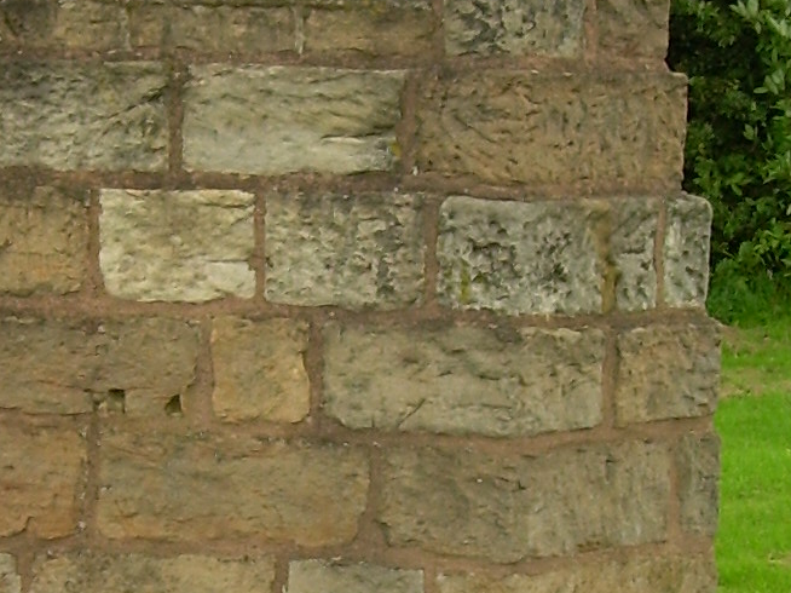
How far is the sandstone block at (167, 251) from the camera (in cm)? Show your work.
Endpoints: (100, 244), (253, 244)
Real size ≈ 21.5 cm
Size in pixels = 253 − 100 = 153 px
Focal length ≈ 3010 px
Distance = focal length × real size / size in pixels = 3010 × 21.5 / 153 = 423.0 cm
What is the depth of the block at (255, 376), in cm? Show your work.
Endpoints: (274, 317), (274, 422)
Real size ≈ 14.7 cm
Size in pixels = 422 − 317 = 105 px
Distance = focal length × real size / size in pixels = 3010 × 14.7 / 105 = 421.4 cm
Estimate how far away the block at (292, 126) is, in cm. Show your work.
Endpoints: (183, 118), (400, 118)
Real size ≈ 30.6 cm
Size in pixels = 400 − 183 = 217 px
Distance = focal length × real size / size in pixels = 3010 × 30.6 / 217 = 424.5 cm
